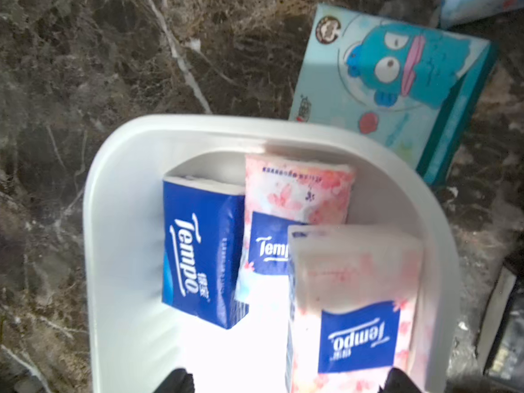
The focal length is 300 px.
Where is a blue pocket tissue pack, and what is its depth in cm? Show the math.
Pixel: (204, 206)
Edge pixels: (205, 319), (206, 179)
Apparent size = sqrt((206 - 205)^2 + (319 - 179)^2) = 140 px
Physical size ≈ 7.2 cm
Distance = focal length * physical size / apparent size = 300 * 7.2 / 140 = 15.4 cm
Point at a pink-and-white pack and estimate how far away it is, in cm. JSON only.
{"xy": [294, 191], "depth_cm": 13.6}
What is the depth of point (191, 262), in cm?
16.2
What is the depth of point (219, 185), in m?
0.155
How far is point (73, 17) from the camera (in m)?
0.215
